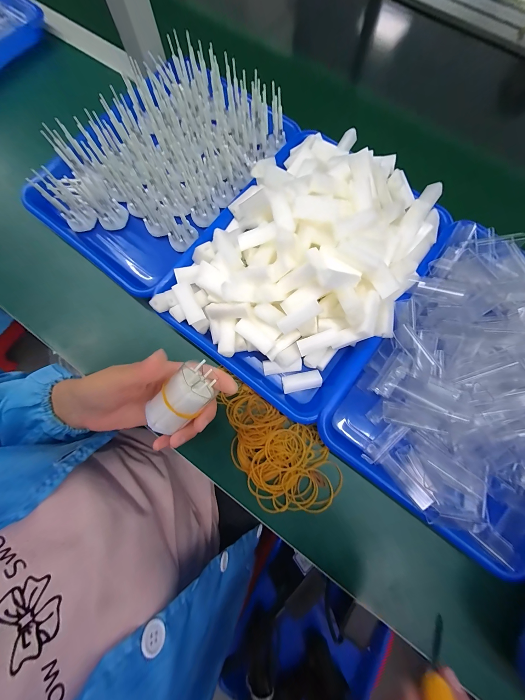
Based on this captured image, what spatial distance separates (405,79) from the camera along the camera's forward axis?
1053mm

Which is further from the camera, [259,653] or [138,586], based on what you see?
[259,653]

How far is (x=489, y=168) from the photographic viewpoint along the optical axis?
0.88 metres

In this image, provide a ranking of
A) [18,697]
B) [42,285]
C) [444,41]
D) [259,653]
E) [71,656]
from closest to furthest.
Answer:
[18,697] → [71,656] → [259,653] → [42,285] → [444,41]

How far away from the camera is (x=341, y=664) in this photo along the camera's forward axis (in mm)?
423

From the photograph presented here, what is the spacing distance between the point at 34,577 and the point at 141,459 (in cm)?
16.2

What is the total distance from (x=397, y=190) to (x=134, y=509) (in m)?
0.46

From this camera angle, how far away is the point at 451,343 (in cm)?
27.9

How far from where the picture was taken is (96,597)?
0.19 m

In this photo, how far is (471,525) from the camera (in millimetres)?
251

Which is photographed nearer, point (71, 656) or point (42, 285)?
point (71, 656)

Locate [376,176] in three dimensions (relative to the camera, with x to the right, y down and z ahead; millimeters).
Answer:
(129, -197, 284)

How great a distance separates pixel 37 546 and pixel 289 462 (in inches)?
8.58

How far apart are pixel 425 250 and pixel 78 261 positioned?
2.632 feet

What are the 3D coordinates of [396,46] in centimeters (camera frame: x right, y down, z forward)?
(53.1, -119.9, 99.2)

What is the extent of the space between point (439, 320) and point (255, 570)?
0.54m

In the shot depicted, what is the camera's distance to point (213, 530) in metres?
0.37

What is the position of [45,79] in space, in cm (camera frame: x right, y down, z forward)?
(-37.9, -47.2, 43.8)

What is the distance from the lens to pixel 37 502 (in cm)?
20.0

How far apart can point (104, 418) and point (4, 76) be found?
2.088 feet

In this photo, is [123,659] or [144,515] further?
[144,515]

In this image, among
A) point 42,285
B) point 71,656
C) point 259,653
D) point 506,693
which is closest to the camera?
point 71,656

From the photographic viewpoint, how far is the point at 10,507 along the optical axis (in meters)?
0.19
